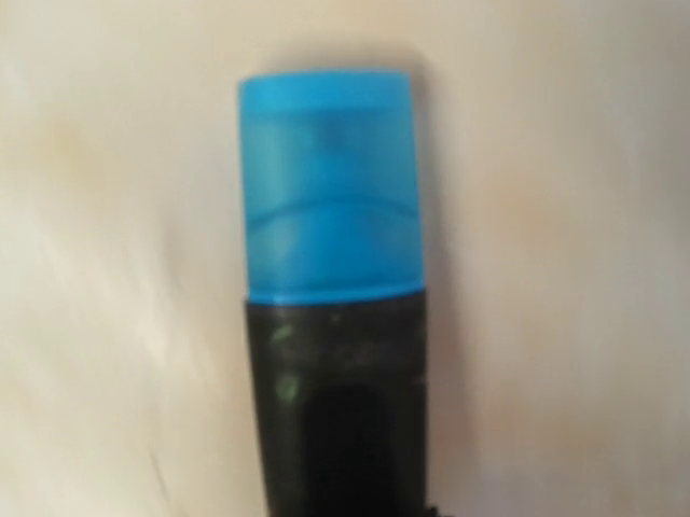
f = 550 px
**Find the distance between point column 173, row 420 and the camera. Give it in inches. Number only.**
3.8

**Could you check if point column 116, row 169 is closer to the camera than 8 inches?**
yes

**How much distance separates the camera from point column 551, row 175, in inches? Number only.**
3.4

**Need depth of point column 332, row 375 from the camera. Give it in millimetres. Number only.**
81

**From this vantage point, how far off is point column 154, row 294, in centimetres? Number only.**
9.2

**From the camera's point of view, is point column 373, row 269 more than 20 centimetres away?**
no

